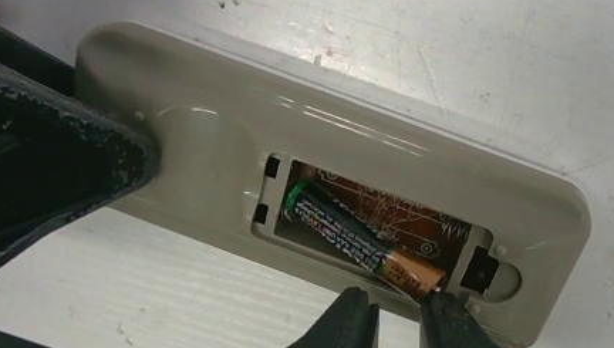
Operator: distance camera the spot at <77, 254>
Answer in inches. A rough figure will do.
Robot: 8 inches.
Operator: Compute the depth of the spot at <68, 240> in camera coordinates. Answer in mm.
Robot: 203 millimetres.
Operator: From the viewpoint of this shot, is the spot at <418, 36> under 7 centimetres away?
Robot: No.
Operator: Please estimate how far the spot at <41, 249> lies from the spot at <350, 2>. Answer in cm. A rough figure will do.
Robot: 13 centimetres.
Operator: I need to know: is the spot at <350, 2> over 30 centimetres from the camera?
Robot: No.
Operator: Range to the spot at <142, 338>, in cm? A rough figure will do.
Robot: 21 centimetres.
